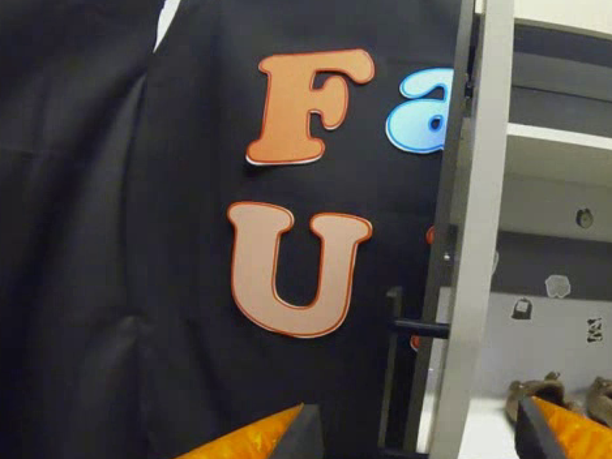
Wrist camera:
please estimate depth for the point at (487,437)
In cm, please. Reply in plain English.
The distance from the camera to the point at (487,437) is 48 centimetres.
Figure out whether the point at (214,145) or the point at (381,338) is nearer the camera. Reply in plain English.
Of the point at (381,338) and the point at (214,145), nearest the camera position is the point at (381,338).
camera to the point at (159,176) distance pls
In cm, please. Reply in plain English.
The depth of the point at (159,176) is 99 centimetres.
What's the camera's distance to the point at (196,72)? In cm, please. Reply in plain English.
The picture puts the point at (196,72) at a depth of 103 centimetres.
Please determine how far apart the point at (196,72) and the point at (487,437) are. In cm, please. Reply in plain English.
In the real scene, the point at (196,72) and the point at (487,437) are separated by 112 centimetres, point to point.
